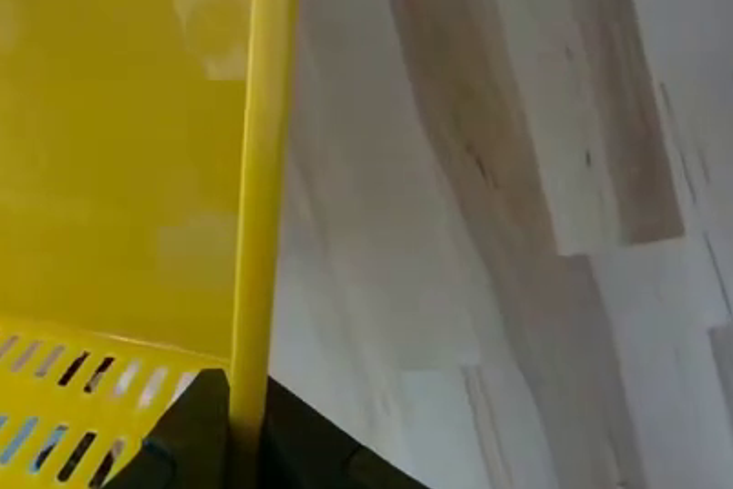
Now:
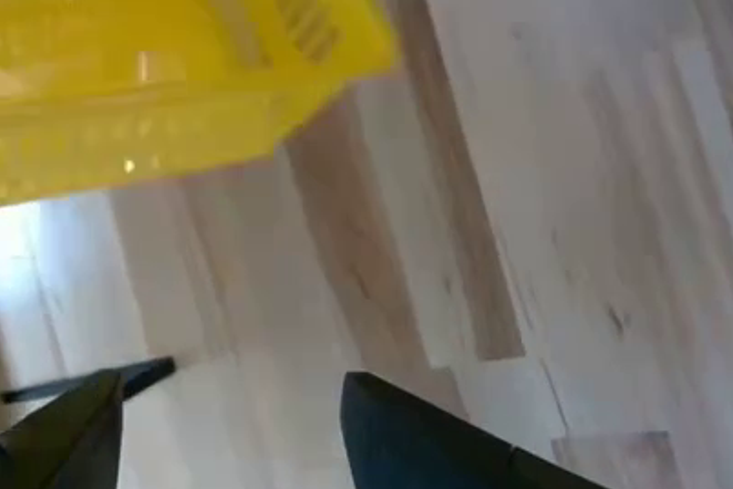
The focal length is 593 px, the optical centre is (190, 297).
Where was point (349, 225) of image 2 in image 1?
[467, 95]
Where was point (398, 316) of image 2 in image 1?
[524, 198]
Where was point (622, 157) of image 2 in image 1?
out of view
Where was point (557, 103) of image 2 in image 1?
out of view
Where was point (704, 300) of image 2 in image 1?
out of view
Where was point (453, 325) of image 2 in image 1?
[592, 204]
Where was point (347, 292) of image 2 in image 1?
[462, 174]
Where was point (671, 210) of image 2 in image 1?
out of view
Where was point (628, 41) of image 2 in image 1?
out of view
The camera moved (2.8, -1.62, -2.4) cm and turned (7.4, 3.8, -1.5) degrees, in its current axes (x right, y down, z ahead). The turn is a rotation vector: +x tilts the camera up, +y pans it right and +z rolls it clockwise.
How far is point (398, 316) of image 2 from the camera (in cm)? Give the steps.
In image 1: (524, 198)
Lens distortion: small
With the camera's turn undone = (524, 198) rotated by (-7.4, -3.8, 1.5) degrees = (472, 285)
Disparity in x = 472 - 398 = 74 px
Pixels from centre = 472 - 190 = 282 px
Depth = (focal length * move right - pixels from centre * move ahead) / disparity = (593 * 2.8 - 282 * (-2.4)) / 74 = (1660.4 - (-676.8)) / 74 = 2337.2 / 74 = 31.6 cm
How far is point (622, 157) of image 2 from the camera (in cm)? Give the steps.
In image 1: out of view, so can't triangulate
Depth ≈ 24.4 cm
